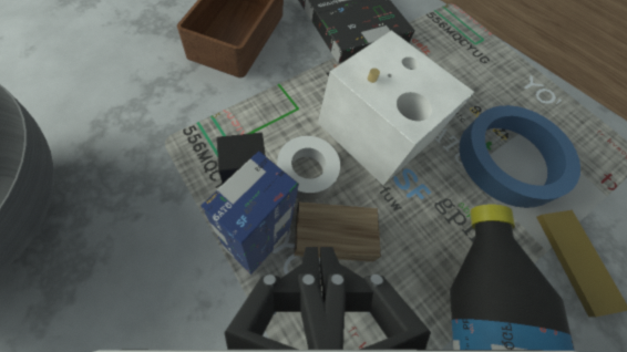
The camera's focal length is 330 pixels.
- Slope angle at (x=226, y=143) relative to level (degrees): 0
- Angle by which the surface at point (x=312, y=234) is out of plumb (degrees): 90
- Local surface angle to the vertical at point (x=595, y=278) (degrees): 90
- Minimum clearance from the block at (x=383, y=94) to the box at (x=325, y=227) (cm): 3.5
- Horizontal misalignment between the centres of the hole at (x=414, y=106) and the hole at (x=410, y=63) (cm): 4.6
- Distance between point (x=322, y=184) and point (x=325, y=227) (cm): 4.1
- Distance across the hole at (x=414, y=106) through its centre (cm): 2.9
